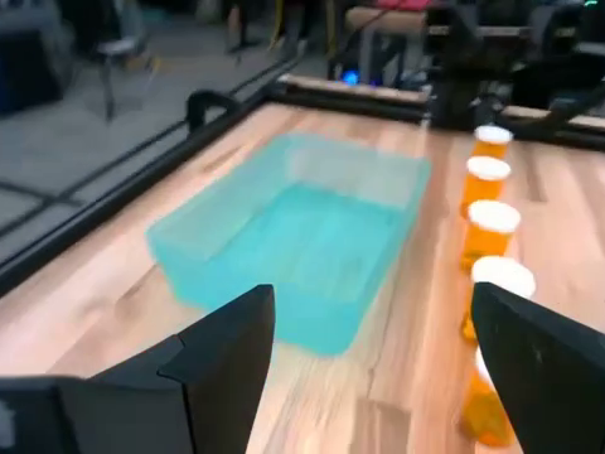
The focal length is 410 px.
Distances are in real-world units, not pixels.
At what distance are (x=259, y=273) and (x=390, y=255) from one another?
137mm

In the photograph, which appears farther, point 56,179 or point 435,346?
point 56,179

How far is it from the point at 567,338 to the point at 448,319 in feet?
0.998

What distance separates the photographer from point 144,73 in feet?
12.375

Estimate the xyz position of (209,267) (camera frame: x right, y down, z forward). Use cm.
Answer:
(-7.1, 3.2, 32.6)

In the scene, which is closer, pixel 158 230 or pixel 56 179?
pixel 158 230

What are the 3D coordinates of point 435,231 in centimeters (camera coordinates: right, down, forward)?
(15.4, 0.5, 46.0)

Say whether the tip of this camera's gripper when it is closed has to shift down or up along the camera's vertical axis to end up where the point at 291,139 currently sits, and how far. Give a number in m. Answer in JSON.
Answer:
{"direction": "up", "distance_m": 0.129}

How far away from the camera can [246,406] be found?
8.5 cm

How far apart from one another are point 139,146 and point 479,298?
270.4 centimetres

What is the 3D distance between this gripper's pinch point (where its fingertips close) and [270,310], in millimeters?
29

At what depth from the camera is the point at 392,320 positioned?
352mm

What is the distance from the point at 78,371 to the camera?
0.320 metres

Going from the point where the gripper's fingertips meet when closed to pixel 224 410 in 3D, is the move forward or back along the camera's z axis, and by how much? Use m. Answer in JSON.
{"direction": "back", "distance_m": 0.033}

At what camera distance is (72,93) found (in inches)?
130.27

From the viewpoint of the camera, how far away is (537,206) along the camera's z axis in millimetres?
502

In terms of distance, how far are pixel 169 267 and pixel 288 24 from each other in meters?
4.692

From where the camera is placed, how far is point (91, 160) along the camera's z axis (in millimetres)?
2417

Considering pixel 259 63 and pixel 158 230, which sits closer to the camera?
pixel 158 230

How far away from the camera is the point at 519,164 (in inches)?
23.67

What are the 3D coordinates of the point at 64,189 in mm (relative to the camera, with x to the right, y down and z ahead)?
(-1179, -184, 2147)

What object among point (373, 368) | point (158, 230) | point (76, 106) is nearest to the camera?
point (373, 368)

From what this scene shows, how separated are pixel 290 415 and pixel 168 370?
0.810ft

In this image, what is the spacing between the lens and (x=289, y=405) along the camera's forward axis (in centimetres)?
29.1

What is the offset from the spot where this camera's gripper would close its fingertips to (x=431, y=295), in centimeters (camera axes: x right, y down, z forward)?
(10.2, 4.5, 26.8)

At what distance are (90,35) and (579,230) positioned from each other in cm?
426.7

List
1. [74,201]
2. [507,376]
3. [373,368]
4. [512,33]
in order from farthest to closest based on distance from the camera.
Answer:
[74,201] > [512,33] > [373,368] > [507,376]
